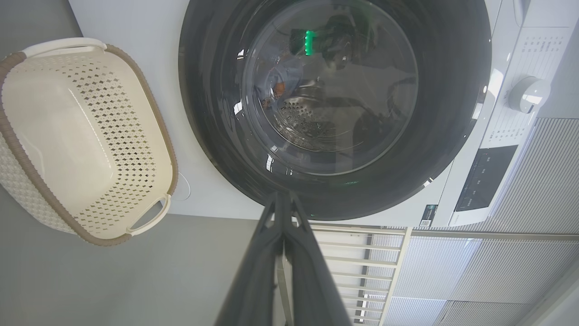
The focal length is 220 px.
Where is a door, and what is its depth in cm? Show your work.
Position in the image: (208, 112)
Opposite edges: (185, 110), (472, 110)
Apparent size = 472 - 185 = 287 px
Physical size ≈ 44.1 cm
Depth = focal length · physical size / apparent size = 220 · 44.1 / 287 = 33.8 cm
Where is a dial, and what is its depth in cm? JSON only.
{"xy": [525, 92], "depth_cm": 31.2}
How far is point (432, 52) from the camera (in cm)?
29.5
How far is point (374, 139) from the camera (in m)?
0.389
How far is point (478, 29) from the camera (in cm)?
25.4
